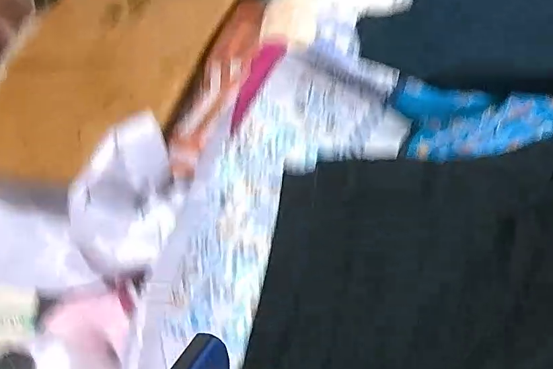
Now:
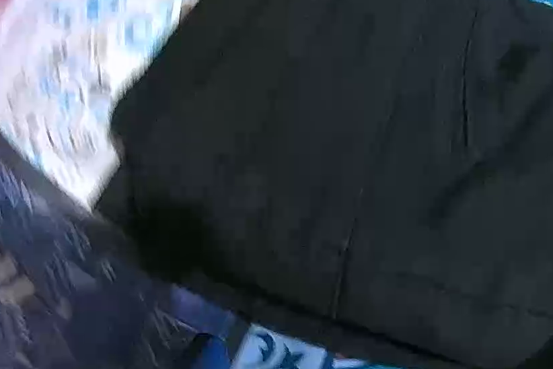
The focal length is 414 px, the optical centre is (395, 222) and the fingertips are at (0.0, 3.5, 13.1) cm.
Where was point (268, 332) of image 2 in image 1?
out of view
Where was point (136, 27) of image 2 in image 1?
[229, 330]
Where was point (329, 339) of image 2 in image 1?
out of view
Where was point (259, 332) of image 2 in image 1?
out of view
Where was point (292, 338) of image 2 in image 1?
out of view
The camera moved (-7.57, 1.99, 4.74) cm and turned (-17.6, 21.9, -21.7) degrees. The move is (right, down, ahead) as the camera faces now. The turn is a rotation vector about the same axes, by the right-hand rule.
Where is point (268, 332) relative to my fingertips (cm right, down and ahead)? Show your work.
Match in image 1: out of view, so can't triangulate
Depth ≈ 12.4 cm
Right of the camera ≈ -4.1 cm
Down from the camera ≈ 3.5 cm
From the fingertips = (right, down, depth) - fingertips = (-4.1, 3.5, 12.4) - (0.0, 3.5, 13.1) = (-4.1, 0.0, -0.7) cm
Between the fingers? maybe
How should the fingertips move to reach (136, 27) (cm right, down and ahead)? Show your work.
Match in image 1: (229, 330)
Lens distortion: too large to triangulate
Depth ≈ 11.4 cm
Right of the camera ≈ -9.2 cm
Down from the camera ≈ -6.9 cm
From the fingertips = (right, down, depth) - fingertips = (-9.2, -6.9, 11.4) - (0.0, 3.5, 13.1) = (-9.2, -10.4, -1.7) cm
Between the fingers? no
